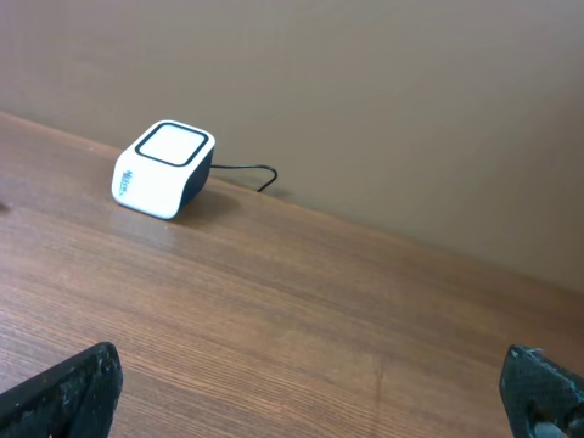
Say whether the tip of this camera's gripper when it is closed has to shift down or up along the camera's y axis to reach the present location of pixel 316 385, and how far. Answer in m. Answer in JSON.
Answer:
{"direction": "down", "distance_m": 0.104}

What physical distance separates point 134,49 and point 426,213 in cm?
51.6

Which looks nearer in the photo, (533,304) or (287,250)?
(287,250)

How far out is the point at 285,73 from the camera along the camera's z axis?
57.6 cm

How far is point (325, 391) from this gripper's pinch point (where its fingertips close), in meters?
0.253

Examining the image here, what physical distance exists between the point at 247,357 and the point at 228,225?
0.221 meters

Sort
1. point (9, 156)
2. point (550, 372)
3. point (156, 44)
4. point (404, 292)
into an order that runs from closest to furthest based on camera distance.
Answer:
1. point (550, 372)
2. point (404, 292)
3. point (9, 156)
4. point (156, 44)

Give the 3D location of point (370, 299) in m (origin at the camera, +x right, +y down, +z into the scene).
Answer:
(0.091, 0.094, 0.454)

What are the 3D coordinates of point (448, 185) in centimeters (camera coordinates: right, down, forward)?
(24.2, -5.2, 59.8)

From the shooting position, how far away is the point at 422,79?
0.545 meters

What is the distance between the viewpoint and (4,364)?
279 millimetres

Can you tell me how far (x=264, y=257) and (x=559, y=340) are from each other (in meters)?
0.387

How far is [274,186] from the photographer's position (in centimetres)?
65.1

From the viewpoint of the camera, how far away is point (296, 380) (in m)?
0.326

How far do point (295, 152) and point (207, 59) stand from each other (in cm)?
18.9

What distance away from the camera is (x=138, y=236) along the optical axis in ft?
1.477

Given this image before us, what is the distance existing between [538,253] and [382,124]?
0.330 m

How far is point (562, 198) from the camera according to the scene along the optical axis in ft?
1.884

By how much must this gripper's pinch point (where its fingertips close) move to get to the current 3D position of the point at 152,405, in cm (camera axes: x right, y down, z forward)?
(-10.0, 9.5, 18.2)

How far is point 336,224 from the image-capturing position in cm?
61.0

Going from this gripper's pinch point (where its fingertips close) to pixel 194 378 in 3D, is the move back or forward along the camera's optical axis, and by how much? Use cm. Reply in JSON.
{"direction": "forward", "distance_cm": 20.9}

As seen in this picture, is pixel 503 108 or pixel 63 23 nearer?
pixel 503 108

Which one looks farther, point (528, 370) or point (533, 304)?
point (533, 304)

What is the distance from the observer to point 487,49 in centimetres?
51.5

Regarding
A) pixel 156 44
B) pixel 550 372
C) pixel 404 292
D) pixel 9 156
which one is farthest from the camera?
pixel 156 44

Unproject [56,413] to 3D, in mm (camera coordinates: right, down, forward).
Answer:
(-43, 36, 74)

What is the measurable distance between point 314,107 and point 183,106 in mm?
207
